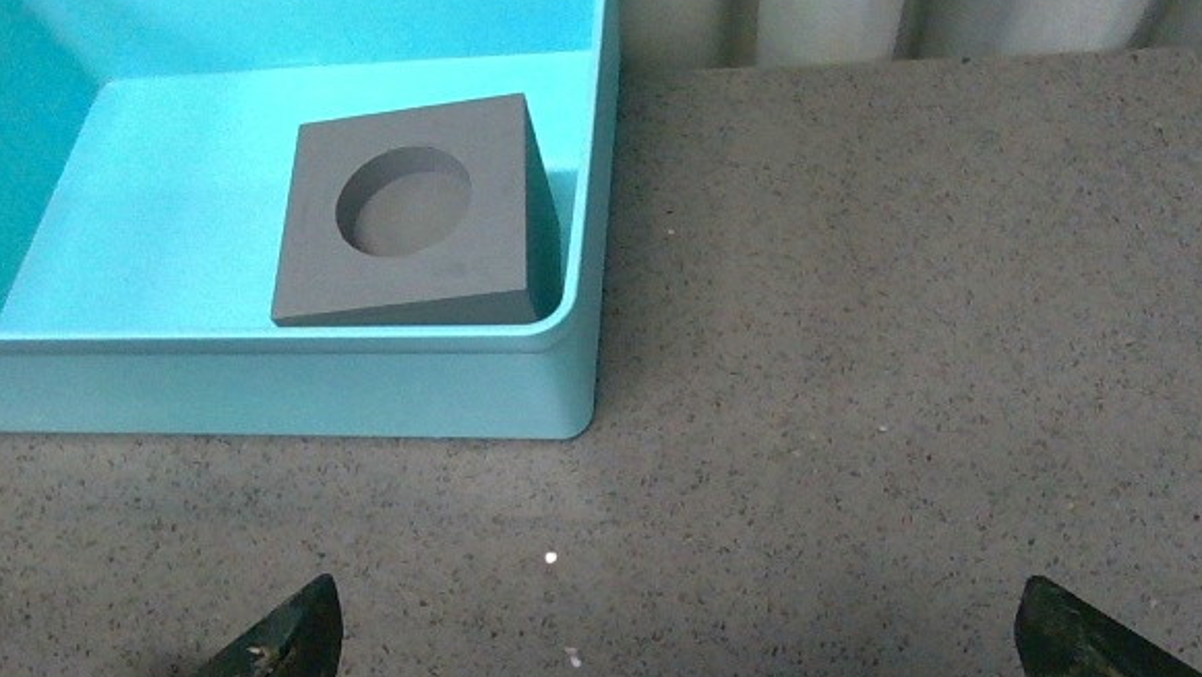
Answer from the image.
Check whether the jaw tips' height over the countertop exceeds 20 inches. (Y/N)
N

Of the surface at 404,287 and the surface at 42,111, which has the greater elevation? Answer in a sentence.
The surface at 404,287 is higher.

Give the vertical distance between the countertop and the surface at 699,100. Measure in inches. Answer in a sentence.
Its height is 0.0 inches.

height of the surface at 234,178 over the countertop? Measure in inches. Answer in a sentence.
It's 0.0 inches up.

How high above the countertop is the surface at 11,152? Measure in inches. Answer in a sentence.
Its height is 1.2 inches.

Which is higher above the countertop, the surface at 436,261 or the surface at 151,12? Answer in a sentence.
It's the surface at 436,261.

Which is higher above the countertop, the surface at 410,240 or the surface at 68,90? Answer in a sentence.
The surface at 410,240 is higher.

